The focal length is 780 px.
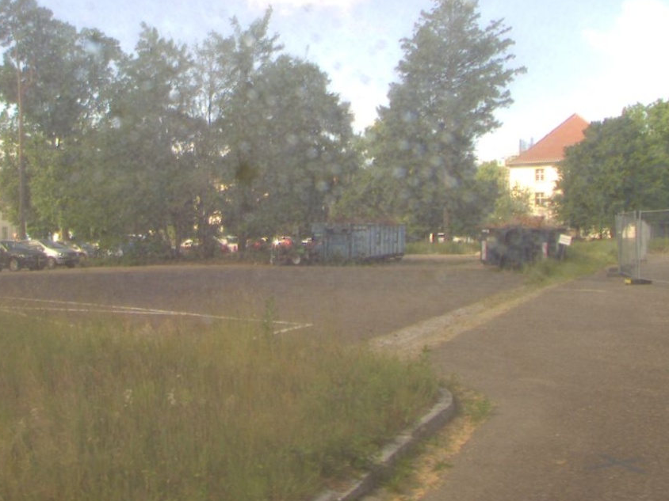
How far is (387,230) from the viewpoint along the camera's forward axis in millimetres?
36690

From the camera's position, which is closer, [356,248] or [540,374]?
[540,374]

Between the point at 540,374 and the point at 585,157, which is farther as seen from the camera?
the point at 585,157

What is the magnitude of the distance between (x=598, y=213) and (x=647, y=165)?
732 cm

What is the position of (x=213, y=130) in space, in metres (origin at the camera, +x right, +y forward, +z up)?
(-4.81, 30.65, 4.59)

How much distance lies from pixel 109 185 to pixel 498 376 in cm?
2491

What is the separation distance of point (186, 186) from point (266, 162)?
7091mm

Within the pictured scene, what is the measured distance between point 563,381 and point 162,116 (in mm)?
28440

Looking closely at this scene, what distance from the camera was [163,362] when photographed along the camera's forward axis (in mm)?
6438

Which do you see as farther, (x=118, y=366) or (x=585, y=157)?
(x=585, y=157)

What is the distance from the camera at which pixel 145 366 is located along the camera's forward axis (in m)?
5.74

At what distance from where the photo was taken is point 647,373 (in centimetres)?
936

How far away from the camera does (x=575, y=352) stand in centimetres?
1078

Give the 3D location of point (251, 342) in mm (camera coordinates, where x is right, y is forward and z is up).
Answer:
(-835, 7769, -881)

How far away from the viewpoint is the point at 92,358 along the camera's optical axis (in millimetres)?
6323

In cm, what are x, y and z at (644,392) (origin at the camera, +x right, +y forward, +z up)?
(287, 817, -130)

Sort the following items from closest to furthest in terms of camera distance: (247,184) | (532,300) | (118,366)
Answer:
1. (118,366)
2. (532,300)
3. (247,184)

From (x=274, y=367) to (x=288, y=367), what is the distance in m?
0.65

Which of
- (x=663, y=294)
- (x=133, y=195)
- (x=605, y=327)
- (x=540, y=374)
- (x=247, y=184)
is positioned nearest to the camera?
(x=540, y=374)

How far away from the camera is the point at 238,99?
1280 inches

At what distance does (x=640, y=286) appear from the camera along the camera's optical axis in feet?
77.0

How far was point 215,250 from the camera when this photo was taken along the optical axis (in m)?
36.4

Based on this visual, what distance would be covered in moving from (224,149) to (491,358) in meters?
24.7
